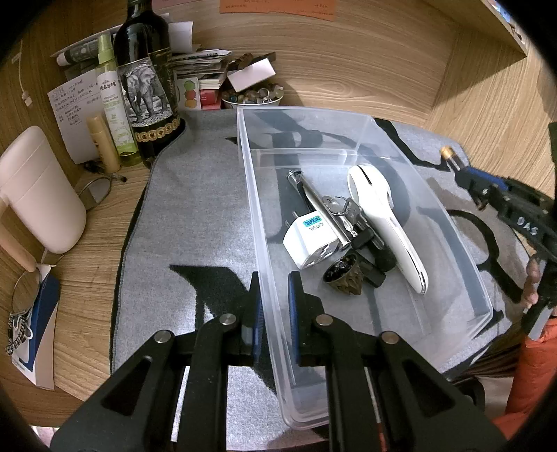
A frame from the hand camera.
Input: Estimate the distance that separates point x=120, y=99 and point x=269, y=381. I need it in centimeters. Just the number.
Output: 34.6
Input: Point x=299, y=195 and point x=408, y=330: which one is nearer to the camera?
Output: point x=408, y=330
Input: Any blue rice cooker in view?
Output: no
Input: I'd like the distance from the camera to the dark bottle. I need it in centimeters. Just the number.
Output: 16.0
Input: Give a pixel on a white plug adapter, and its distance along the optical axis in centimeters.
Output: x=309, y=241, 15.3 centimetres
